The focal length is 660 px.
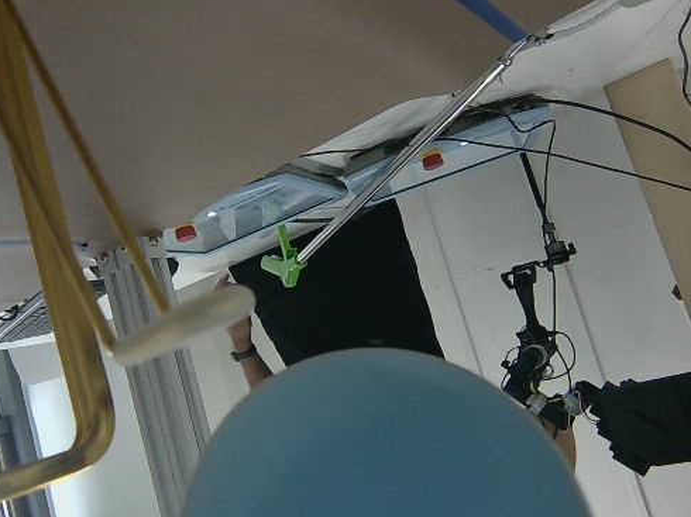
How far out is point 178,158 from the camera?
46.1 cm

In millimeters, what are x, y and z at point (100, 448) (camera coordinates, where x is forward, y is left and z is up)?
(157, 59, -46)

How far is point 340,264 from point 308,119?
934 millimetres

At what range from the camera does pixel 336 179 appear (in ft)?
3.267

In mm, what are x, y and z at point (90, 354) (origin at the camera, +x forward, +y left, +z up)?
(163, 64, -24)

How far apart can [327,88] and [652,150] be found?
2.286 ft

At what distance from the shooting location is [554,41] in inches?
28.97

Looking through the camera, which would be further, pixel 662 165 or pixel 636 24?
pixel 662 165

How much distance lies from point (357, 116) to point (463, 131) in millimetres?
435

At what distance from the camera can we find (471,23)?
1.238 ft

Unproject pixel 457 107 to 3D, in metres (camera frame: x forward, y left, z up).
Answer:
(0.764, -0.130, 0.175)

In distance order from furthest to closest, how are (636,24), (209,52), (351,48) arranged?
(636,24) > (351,48) > (209,52)

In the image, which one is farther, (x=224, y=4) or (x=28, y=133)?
(x=224, y=4)

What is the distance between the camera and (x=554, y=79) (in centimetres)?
87.8

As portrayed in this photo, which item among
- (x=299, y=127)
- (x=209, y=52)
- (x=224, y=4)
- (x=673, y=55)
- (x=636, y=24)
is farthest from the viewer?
(x=673, y=55)

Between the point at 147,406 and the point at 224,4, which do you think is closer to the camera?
the point at 224,4

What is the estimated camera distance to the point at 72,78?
30.9 centimetres

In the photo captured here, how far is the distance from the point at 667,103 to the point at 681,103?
1.8 centimetres

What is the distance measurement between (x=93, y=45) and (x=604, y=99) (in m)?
0.927

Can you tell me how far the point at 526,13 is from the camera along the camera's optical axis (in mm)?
388

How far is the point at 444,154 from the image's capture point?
96.8 centimetres

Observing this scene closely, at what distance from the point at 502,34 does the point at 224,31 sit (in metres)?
0.184

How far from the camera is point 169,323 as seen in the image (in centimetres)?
11.0
